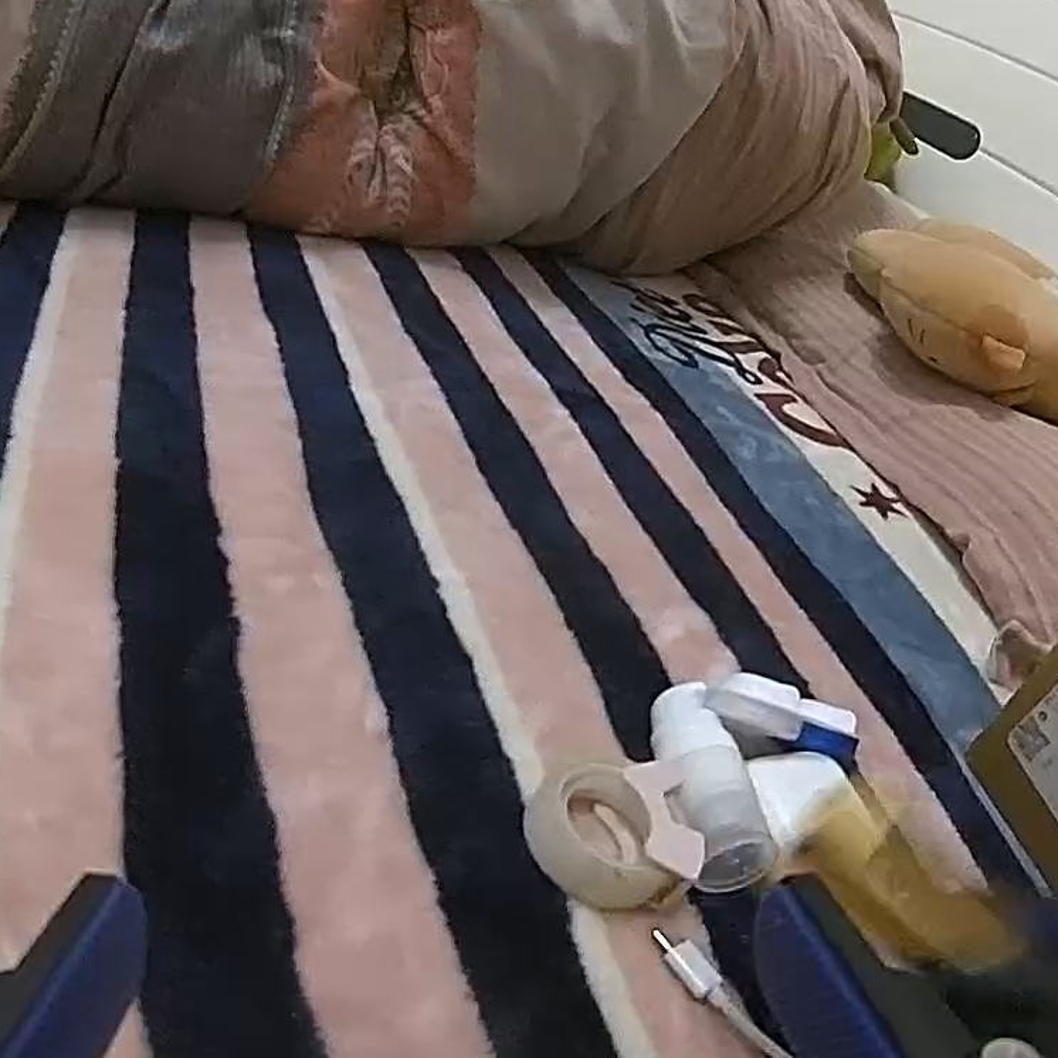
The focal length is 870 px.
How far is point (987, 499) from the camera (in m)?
0.414
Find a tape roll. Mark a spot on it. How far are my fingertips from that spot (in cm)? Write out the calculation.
Where the fingertips would meet: at (451, 871), depth ≈ 13.1 cm
Tape roll: at (600, 840), depth ≈ 20.6 cm
Ahead = object depth - fingertip depth = 20.6 - 13.1 = 7.5 cm
Right of the fingertips ≈ 3.6 cm
Down from the fingertips ≈ 1.3 cm
Distance = √(ahead² + right² + down²) = √(7.5² + 3.6² + 1.3²) = 8.4 cm
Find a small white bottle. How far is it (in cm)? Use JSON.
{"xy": [719, 802], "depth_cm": 21.9}
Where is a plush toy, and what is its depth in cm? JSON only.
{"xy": [979, 309], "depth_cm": 43.2}
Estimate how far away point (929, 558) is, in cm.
41.7
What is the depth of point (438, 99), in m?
0.422
